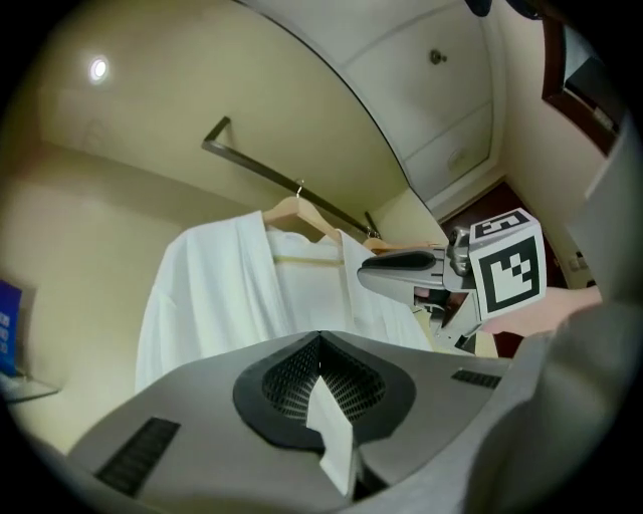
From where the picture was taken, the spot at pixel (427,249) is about 0.18 m away.
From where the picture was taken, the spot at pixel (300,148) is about 0.46 m away.
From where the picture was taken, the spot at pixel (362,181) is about 0.64 m away.
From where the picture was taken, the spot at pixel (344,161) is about 0.54 m away.
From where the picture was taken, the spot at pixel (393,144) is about 0.65 m away.
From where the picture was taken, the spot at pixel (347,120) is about 0.40 m away.
